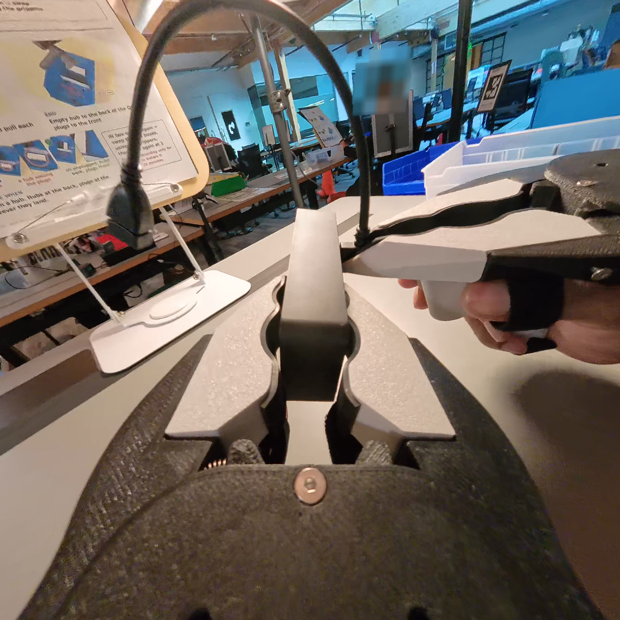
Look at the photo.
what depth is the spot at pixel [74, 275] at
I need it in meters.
approx. 1.355 m
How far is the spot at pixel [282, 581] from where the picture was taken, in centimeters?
approx. 4.0 cm
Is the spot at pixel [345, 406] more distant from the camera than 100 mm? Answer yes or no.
no
